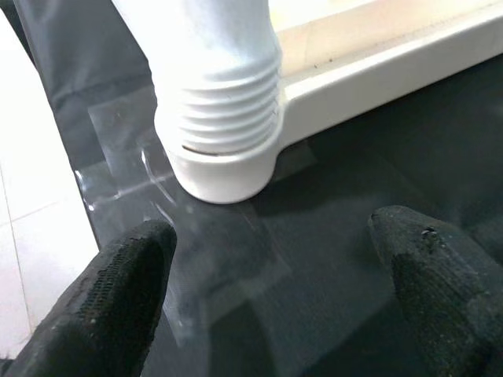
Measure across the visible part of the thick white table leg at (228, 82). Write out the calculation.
Physical size ≈ 5.2 cm
Endpoints: (158, 106), (279, 66)
Size in the image = sqrt((279 - 158)^2 + (106 - 66)^2) = 127 px
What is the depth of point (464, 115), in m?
0.205
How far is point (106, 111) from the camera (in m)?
0.215
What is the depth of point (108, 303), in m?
0.064
